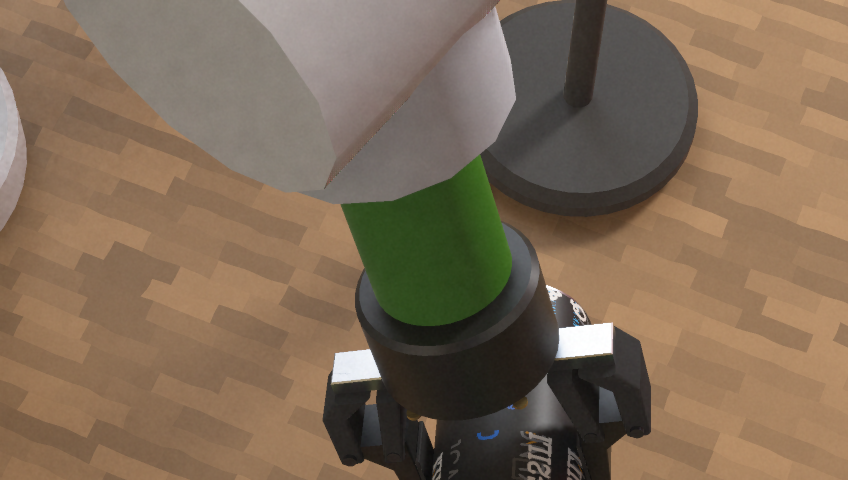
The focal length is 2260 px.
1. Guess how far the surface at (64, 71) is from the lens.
104.6 centimetres
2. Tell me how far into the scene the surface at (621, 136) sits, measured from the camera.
101.4 centimetres
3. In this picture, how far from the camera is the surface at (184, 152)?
102.7 centimetres
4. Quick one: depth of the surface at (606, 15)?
104.4 centimetres
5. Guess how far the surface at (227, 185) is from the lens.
102.0 centimetres
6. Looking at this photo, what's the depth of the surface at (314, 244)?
100.7 centimetres
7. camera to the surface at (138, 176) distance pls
102.1 centimetres
